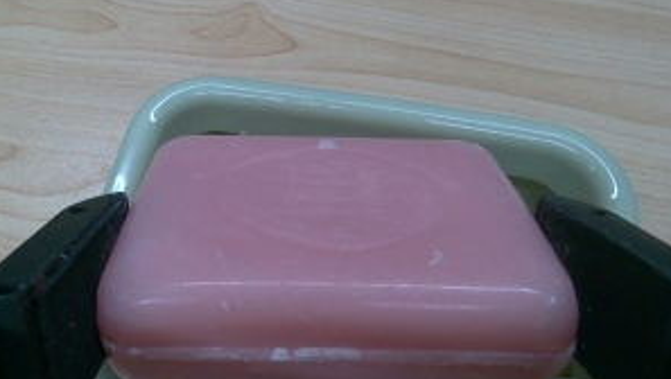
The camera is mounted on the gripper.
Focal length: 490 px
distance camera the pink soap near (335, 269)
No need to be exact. 7cm
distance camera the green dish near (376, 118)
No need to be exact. 13cm
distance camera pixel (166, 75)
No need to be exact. 17cm
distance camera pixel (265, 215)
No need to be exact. 8cm
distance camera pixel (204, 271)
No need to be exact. 7cm
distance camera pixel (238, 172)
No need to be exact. 9cm
